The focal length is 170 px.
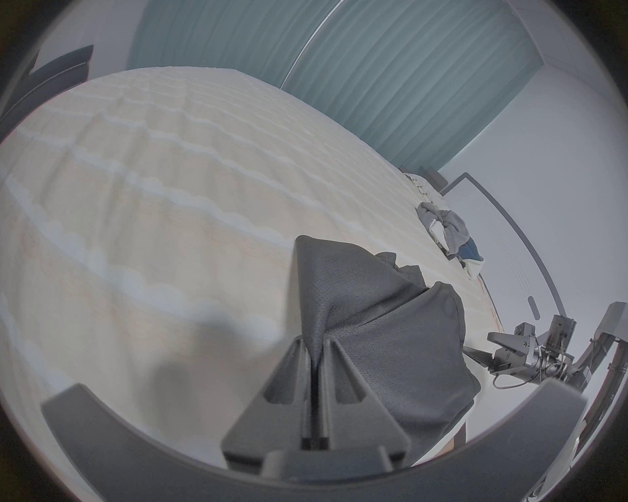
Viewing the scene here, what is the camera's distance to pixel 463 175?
46.80 inches

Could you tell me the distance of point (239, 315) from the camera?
0.310 ft

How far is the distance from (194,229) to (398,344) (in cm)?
20.5

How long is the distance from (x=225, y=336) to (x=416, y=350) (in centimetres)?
19.1

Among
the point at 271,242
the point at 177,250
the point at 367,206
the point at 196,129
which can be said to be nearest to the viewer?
the point at 177,250

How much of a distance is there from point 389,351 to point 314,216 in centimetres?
15.9

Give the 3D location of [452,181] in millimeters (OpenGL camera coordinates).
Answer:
(1354, 682, -1293)

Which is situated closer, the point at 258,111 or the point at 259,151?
the point at 259,151

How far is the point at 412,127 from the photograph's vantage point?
117.9cm

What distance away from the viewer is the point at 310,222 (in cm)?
18.3

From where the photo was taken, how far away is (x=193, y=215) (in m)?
0.11

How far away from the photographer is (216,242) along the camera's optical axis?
11.2 cm

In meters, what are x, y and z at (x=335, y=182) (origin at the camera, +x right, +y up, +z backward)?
(0.039, 0.121, -0.285)

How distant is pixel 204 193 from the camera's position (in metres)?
0.13

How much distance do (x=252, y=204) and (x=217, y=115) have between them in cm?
21.8

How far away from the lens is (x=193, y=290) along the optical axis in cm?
8.6

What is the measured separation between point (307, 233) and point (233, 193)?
0.268 feet

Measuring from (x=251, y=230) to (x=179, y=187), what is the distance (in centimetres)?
7.5

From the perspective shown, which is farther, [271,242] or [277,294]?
[271,242]

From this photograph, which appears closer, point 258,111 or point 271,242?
point 271,242

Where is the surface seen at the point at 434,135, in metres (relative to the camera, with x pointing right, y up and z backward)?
(1.154, 1.098, -1.201)

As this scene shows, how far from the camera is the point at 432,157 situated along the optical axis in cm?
140.1

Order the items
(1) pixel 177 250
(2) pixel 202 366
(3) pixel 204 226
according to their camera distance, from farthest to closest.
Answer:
(3) pixel 204 226
(1) pixel 177 250
(2) pixel 202 366
